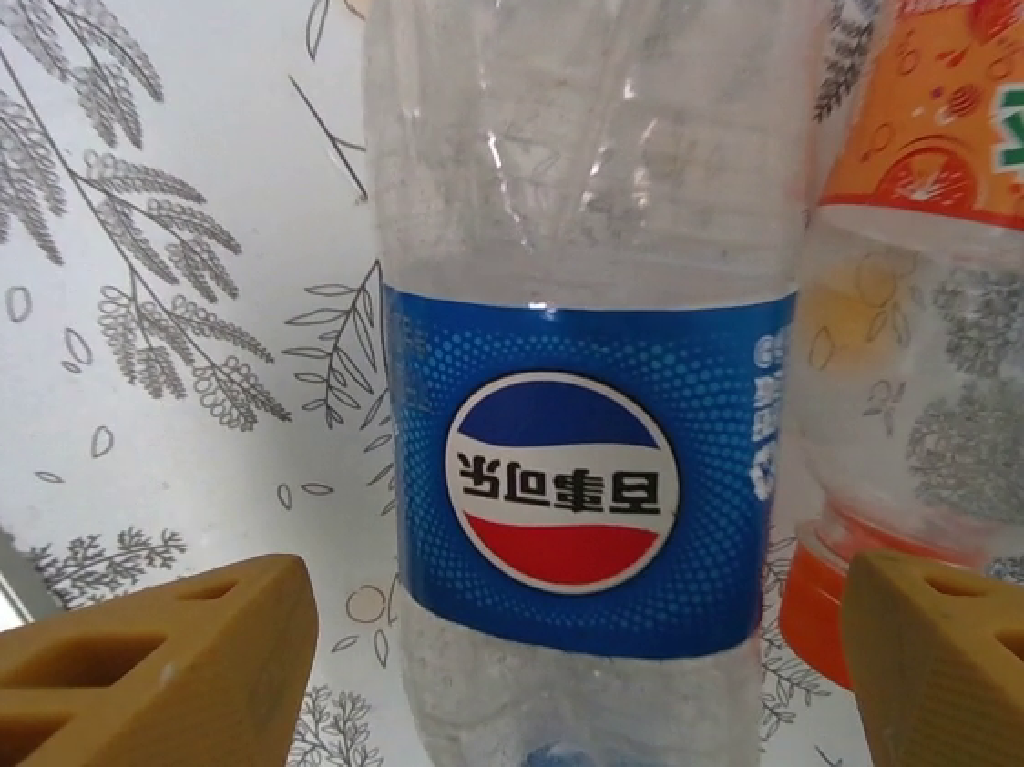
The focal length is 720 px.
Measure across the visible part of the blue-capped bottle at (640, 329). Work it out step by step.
True size: about 4.8 cm
Edge pixels: (387, 329), (788, 329)
Size in pixels = 788 - 387 = 401 px
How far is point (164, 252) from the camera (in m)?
0.114
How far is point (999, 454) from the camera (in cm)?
16.2
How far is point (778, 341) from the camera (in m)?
0.083
